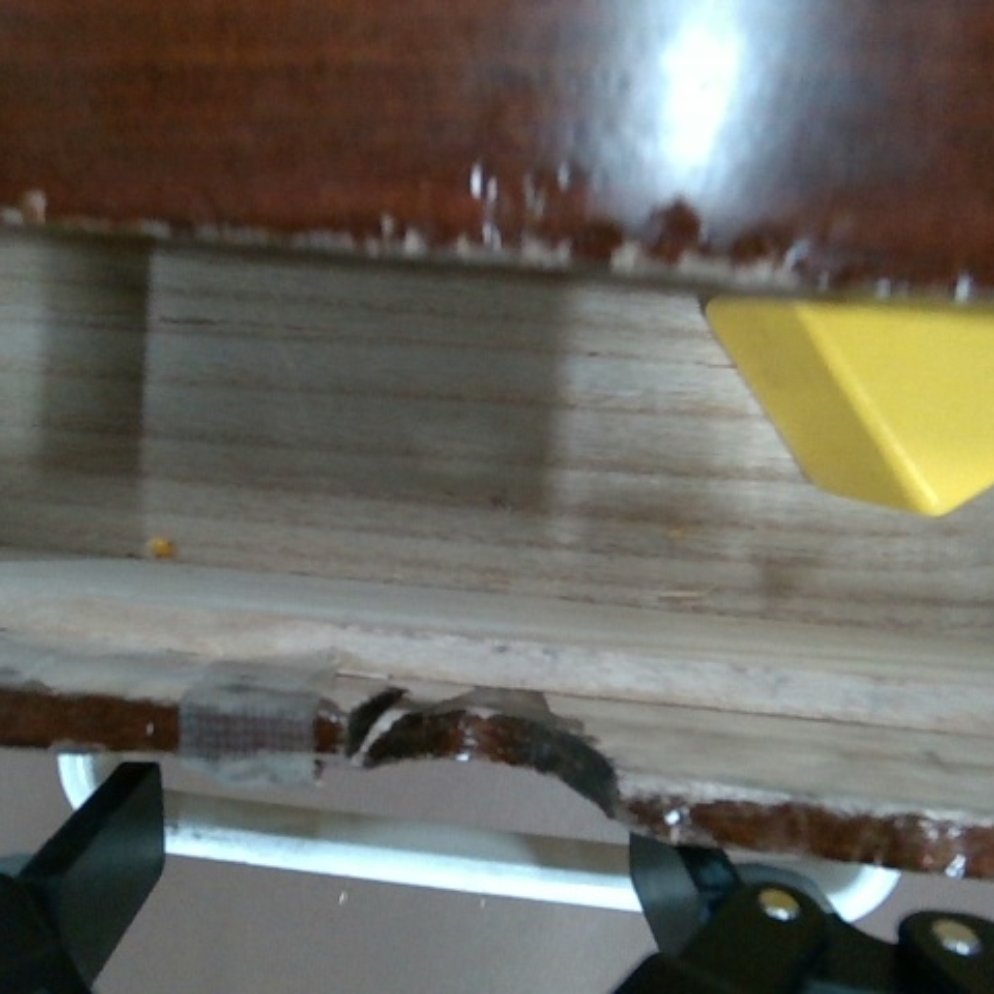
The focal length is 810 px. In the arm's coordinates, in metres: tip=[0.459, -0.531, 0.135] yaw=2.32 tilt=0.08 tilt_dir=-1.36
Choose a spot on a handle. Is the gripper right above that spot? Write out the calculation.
Handle: at (402, 858)
Going straight down, the gripper lands at: (399, 809)
Gap right in the picture ≈ 0.002 m
Gap up in the picture ≈ -0.007 m
Picture right, in the arm's axes = (cos(yaw), sin(yaw)) = (cos(2.32), sin(2.32)) = (-0.681, 0.732)
Picture up, in the arm's axes = (-sin(yaw), cos(yaw)) = (-0.732, -0.681)
Move = gap right × picture right + gap up × picture up = 0.002 × (-0.681, 0.732) + (-0.007) × (-0.732, -0.681) = (0.004, 0.006) m
Target = tip + move = (0.459, -0.531) + (0.004, 0.006) = (0.463, -0.525) m
Distance to move = √(0.004² + 0.006²) = 0.007 m
Lined up (within 0.02 m)? 0.007 < 0.02, so yes
